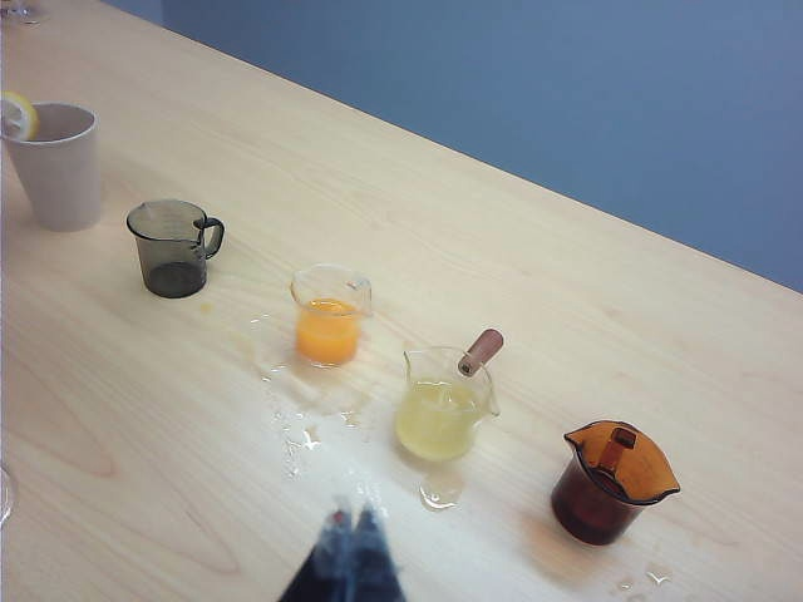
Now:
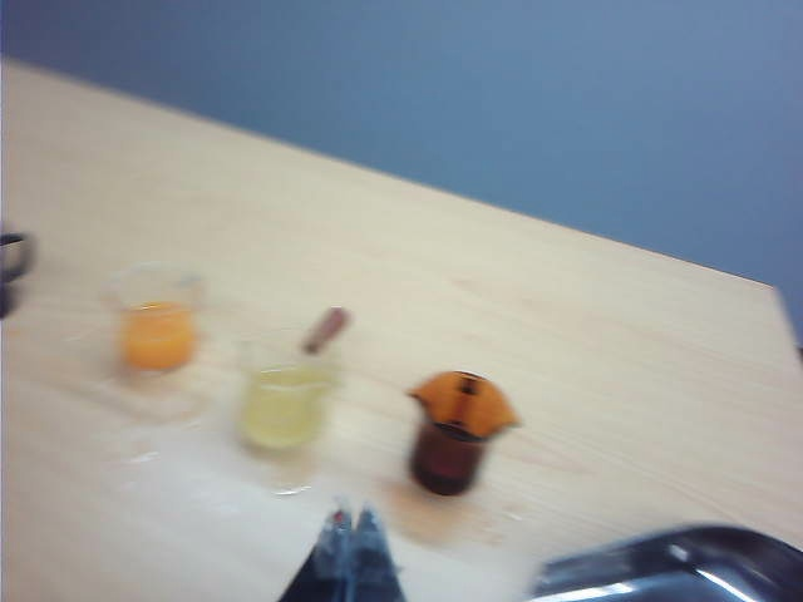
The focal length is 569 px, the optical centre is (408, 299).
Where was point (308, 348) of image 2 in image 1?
[464, 368]
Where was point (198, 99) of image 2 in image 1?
[370, 93]
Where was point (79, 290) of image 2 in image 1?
[260, 274]
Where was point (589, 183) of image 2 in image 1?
[767, 225]
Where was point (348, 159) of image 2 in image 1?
[505, 167]
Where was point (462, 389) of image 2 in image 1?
[619, 440]
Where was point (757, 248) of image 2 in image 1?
out of view
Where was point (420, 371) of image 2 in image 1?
[567, 405]
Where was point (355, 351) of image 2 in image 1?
[503, 373]
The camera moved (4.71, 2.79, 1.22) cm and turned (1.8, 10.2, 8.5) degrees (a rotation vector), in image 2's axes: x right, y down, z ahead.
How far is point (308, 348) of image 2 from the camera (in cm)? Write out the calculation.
Same point in image 1: (464, 368)
Lens distortion: small
Without the rotation = (464, 368) rotated by (-1.8, -10.2, -8.5) degrees = (374, 384)
Parallax in x = 374 - 308 = 66 px
Pixels from centre = 374 - 408 = -34 px
Depth = (focal length × move right - pixels from centre × move ahead) / parallax = (569 × 4.71 - (-34) × 1.22) / 66 = (2679.99 - (-41.48)) / 66 = 2721.47 / 66 = 41.2 cm
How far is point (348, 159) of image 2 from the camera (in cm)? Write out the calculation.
Same point in image 1: (505, 167)
Lens distortion: small
Without the rotation = (505, 167) rotated by (-1.8, -10.2, -8.5) degrees = (384, 182)
Parallax in x = 384 - 348 = 36 px
Pixels from centre = 384 - 408 = -24 px
Depth = (focal length × move right - pixels from centre × move ahead) / parallax = (569 × 4.71 - (-24) × 1.22) / 36 = (2679.99 - (-29.28)) / 36 = 2709.27 / 36 = 75.3 cm
